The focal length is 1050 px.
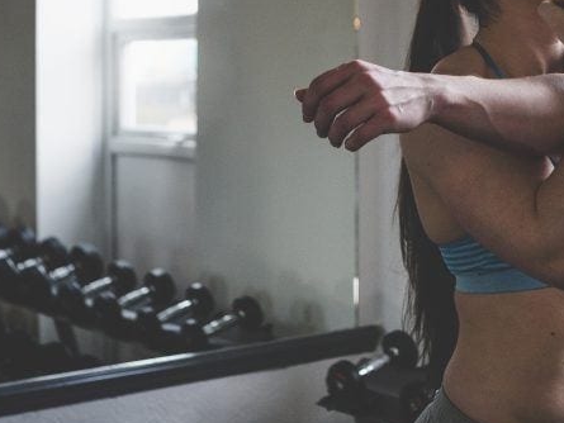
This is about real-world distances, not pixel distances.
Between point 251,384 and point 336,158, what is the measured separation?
63cm

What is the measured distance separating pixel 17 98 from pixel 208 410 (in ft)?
2.80

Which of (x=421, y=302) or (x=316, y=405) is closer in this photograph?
(x=421, y=302)

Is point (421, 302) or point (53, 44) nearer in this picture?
point (421, 302)

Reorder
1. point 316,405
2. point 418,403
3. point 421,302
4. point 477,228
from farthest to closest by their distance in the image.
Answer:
point 316,405
point 418,403
point 421,302
point 477,228

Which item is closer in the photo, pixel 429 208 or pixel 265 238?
pixel 429 208

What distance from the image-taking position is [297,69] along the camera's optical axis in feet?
9.01

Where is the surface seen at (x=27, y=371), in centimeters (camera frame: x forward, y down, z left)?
(234, 35, 55)

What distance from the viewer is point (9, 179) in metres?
2.34

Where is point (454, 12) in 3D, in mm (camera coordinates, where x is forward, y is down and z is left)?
(1414, -274, -236)

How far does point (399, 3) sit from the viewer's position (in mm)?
2726

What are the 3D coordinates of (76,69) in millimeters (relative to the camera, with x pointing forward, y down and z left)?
(2417, -327, 469)

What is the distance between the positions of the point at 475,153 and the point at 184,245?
159 centimetres

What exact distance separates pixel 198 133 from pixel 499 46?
4.54ft

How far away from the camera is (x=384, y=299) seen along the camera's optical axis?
285cm

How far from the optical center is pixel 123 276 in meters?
2.59

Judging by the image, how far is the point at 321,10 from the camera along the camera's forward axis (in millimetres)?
2746

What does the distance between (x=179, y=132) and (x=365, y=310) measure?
0.71 meters

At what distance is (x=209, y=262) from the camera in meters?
2.70

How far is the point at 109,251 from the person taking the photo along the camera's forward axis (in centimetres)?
256

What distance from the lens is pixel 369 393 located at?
2416mm

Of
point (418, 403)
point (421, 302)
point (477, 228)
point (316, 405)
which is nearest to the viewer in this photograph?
point (477, 228)

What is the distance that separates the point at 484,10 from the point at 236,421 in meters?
1.47
